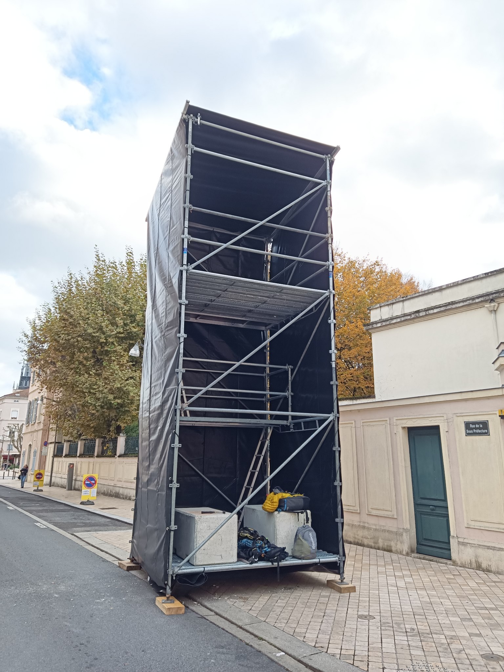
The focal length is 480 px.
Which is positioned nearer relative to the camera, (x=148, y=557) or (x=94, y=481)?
(x=148, y=557)

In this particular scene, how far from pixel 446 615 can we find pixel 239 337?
549cm

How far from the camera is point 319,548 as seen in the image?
7.09m

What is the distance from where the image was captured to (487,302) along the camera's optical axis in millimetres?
10859

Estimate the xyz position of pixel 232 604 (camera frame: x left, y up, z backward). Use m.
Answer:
(0.23, -3.15, -5.68)

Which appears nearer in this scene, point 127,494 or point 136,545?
point 136,545

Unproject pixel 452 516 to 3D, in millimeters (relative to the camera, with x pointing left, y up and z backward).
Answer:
(-3306, -2976, -8000)

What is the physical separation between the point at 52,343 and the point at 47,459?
59.8ft

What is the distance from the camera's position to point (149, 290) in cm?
867

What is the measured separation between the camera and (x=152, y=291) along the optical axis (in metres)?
8.30

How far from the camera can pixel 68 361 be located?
21938 mm

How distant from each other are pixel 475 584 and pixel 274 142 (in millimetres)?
6910

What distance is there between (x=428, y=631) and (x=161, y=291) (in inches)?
215

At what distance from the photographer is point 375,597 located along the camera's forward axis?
600 centimetres

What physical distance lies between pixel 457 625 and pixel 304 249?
5946 mm

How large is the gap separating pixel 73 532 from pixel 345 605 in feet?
28.1

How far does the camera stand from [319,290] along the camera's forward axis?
7543 mm

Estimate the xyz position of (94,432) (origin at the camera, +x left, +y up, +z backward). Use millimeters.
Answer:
(7344, -4477, -22531)

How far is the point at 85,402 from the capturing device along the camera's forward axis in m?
20.6

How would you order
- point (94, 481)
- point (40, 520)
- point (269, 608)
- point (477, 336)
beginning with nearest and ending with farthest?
point (269, 608) < point (477, 336) < point (40, 520) < point (94, 481)

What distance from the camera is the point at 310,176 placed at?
816 cm

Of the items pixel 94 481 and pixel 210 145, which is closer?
pixel 210 145

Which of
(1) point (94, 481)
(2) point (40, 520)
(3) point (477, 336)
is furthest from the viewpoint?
(1) point (94, 481)
